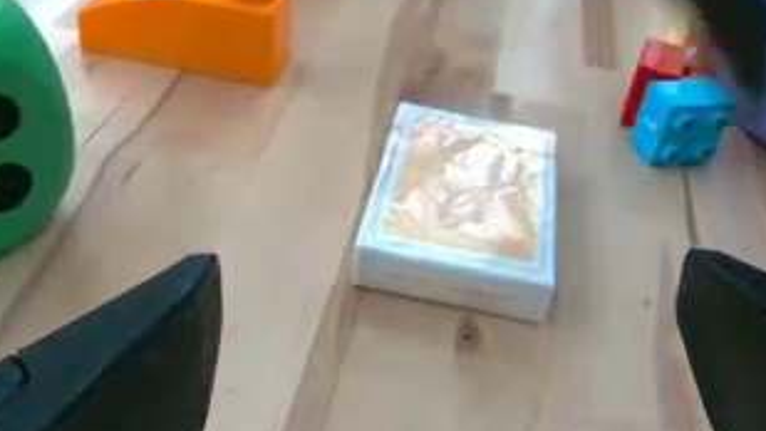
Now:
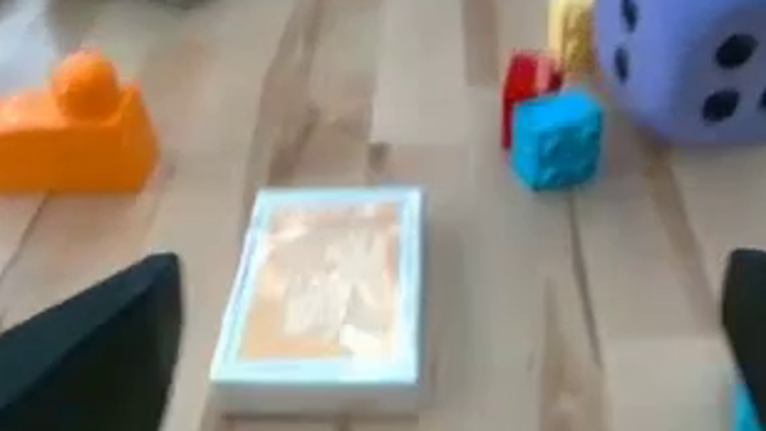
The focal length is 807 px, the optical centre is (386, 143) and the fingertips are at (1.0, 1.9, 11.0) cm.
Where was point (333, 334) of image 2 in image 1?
[473, 234]
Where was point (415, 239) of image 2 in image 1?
[551, 171]
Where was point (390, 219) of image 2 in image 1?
[527, 151]
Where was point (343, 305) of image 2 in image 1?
[482, 212]
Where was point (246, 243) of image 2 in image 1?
[389, 141]
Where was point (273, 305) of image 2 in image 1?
[416, 197]
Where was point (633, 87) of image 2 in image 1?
[759, 91]
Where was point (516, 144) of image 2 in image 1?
[640, 120]
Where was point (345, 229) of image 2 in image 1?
[485, 149]
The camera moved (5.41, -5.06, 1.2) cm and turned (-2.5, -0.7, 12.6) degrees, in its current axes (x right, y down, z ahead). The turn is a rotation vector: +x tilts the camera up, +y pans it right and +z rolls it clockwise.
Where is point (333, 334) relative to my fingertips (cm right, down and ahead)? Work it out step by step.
Same point in image 1: (473, 234)
Lens distortion: small
With the camera's turn undone = (473, 234) rotated by (2.5, 0.7, -12.6) degrees = (496, 177)
Parallax in x = 496 - 333 = 163 px
Pixels from centre = 496 - 386 = 110 px
Depth = (focal length * move right - pixels from centre * move ahead) / parallax = (807 * 5.41 - 110 * 1.2) / 163 = (4365.87 - 132) / 163 = 4233.87 / 163 = 26.0 cm
Right of the camera = (x - centre x) * depth / focal length = (333 - 386) * 26.0 / 807 = -1.7 cm
Down from the camera = (y - centre y) * depth / focal length = (334 - 143) * 26.0 / 807 = 6.2 cm
From the fingertips = (right, down, depth) - fingertips = (-1.7, 6.2, 26.0) - (1.0, 1.9, 11.0) = (-2.7, 4.3, 15.0) cm
Between the fingers? no
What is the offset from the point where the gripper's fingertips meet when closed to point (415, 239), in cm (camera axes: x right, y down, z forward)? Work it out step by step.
Same point in image 1: (551, 171)
Lens distortion: small
With the camera's turn undone = (551, 171) rotated by (2.5, 0.7, -12.6) degrees = (560, 98)
Parallax in x = 560 - 415 = 145 px
Pixels from centre = 560 - 386 = 174 px
Depth = (focal length * move right - pixels from centre * move ahead) / parallax = (807 * 5.41 - 174 * 1.2) / 145 = (4365.87 - 208.8) / 145 = 4157.07 / 145 = 28.7 cm
Right of the camera = (x - centre x) * depth / focal length = (415 - 386) * 28.7 / 807 = 1.0 cm
Down from the camera = (y - centre y) * depth / focal length = (239 - 143) * 28.7 / 807 = 3.4 cm
From the fingertips = (right, down, depth) - fingertips = (1.0, 3.4, 28.7) - (1.0, 1.9, 11.0) = (0.0, 1.5, 17.7) cm
Between the fingers? no
